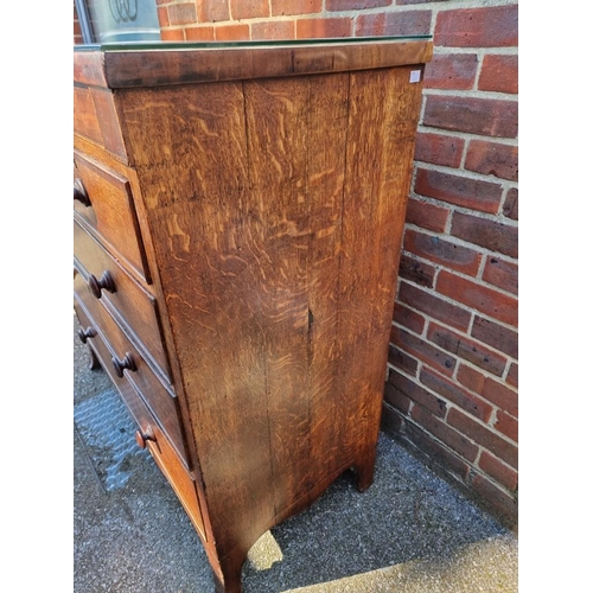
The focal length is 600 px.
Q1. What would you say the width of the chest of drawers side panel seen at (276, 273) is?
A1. 39.7 cm

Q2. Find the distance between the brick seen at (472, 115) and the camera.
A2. 118.1 cm

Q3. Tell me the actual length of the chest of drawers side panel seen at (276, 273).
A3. 79.7 cm

